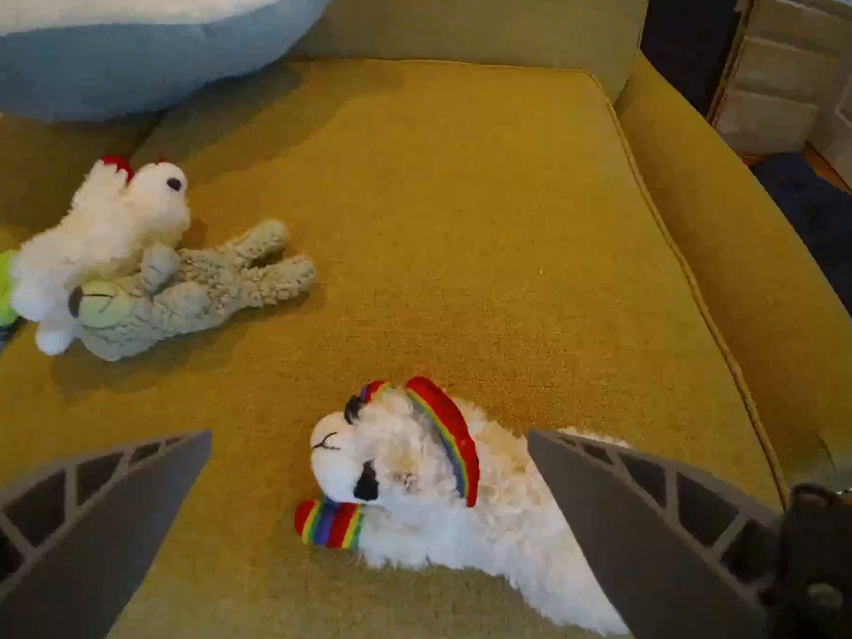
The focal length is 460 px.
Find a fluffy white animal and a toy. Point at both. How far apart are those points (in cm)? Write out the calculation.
Fluffy white animal: pixel (123, 212), depth ≈ 31.1 cm
Toy: pixel (127, 313), depth ≈ 26.6 cm
Offset in the image plane ≈ 7.6 cm
Depth offset = 31.1 - 26.6 = 4.5 cm
Distance = √(offset in the image plane² + depth offset²) = √(7.6² + 4.5²) = 8.8 cm
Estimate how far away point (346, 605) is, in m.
0.21
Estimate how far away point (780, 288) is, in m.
0.37
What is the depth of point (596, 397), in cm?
26.7
